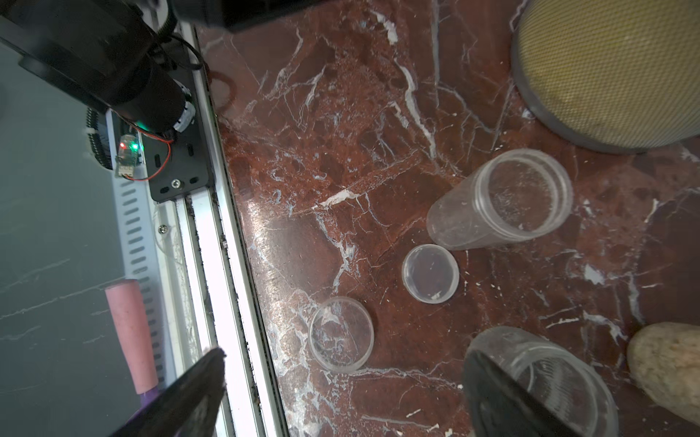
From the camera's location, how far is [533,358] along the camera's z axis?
0.590 feet

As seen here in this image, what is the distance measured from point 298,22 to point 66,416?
1.604 ft

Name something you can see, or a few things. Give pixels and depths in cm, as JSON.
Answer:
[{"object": "empty slim jar", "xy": [504, 200], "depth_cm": 15.6}, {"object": "empty squat jar", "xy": [560, 382], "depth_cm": 20.9}]

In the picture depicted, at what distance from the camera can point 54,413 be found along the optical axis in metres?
0.255

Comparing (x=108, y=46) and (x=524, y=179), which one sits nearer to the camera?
(x=524, y=179)

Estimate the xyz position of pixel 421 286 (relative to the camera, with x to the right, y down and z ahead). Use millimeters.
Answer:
(79, 61, 244)

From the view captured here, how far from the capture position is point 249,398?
250 mm

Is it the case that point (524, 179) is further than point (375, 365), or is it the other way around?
point (375, 365)

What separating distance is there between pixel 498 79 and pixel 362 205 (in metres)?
0.212

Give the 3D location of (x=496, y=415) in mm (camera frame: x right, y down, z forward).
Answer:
(48, 57, 77)

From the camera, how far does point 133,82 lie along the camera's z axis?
22.2cm

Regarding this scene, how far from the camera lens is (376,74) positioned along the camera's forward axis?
298mm

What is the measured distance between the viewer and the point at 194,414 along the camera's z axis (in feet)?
0.252

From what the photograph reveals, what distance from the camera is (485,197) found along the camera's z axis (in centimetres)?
15.6

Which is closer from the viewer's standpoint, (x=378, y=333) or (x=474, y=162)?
(x=378, y=333)

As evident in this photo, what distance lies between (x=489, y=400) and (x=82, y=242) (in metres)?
0.404

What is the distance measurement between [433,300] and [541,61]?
0.810 ft

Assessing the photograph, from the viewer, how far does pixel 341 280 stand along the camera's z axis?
262 mm
